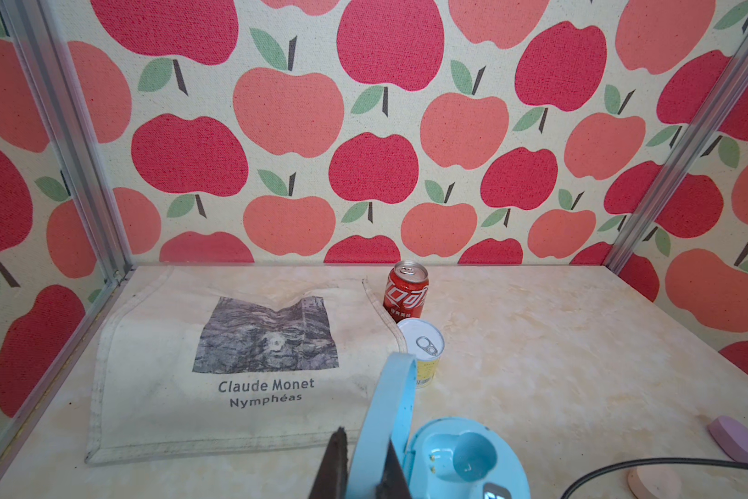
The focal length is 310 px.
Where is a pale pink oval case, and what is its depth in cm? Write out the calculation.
Pixel: (654, 485)
Endpoints: (633, 493), (679, 478)
Size in the image = √((679 − 633)² + (493 − 478)²) = 48 px
True size ≈ 5.9 cm
Distance = focal length × true size ÷ size in the image = 310 × 5.9 ÷ 48 = 38.1 cm
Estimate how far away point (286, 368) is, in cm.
35.8
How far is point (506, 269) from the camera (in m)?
0.750
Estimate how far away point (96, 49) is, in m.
0.449
